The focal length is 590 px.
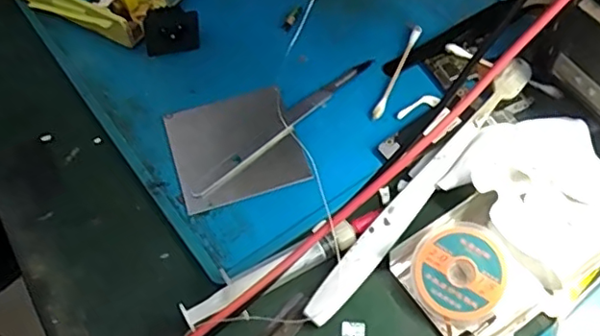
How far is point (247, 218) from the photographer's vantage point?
0.992 ft

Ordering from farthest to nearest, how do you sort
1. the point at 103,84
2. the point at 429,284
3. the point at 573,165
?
the point at 103,84
the point at 573,165
the point at 429,284

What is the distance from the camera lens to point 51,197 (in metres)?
0.316

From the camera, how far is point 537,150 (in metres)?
0.292

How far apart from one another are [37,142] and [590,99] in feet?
0.959

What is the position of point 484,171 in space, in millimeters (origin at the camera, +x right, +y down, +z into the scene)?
(90, 2, 285)

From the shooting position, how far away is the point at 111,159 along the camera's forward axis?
1.072 ft

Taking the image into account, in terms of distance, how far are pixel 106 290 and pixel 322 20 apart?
200mm

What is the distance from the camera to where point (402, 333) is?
27.1cm

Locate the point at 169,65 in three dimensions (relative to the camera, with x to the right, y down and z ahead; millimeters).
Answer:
(-76, -60, 354)

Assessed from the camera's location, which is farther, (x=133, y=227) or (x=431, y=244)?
(x=133, y=227)

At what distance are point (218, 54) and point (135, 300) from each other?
0.154m

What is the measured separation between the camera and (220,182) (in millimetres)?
311

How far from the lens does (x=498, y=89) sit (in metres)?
0.316

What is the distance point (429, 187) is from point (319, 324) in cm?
8.7

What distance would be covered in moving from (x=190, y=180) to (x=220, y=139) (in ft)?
0.097

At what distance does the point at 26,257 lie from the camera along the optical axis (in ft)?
0.963

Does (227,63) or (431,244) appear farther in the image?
(227,63)

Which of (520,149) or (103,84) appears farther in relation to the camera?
(103,84)

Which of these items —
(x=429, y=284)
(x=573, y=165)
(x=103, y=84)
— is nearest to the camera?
(x=429, y=284)

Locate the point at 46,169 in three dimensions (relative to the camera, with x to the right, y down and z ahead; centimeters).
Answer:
(-13.5, 0.1, 32.4)

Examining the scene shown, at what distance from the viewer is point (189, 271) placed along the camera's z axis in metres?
0.289

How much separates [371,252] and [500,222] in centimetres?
6.4
